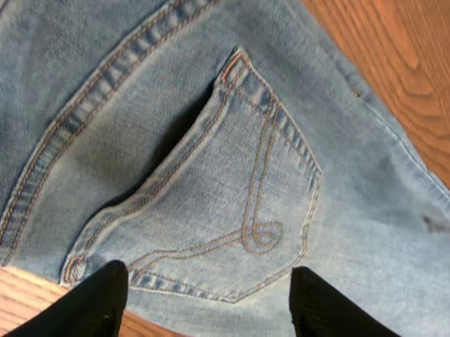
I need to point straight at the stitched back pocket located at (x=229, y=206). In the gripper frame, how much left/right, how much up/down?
It's 1 centimetre right and 6 centimetres down in the gripper's frame.
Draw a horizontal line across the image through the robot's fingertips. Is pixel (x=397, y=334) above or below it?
Pixel (x=397, y=334) appears below the robot's fingertips in the image.
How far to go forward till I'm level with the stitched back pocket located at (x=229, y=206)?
Approximately 13 centimetres.
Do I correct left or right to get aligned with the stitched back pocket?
From what I can see, right.
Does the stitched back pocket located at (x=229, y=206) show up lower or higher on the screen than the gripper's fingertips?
In the camera image, the stitched back pocket located at (x=229, y=206) appears higher than the gripper's fingertips.
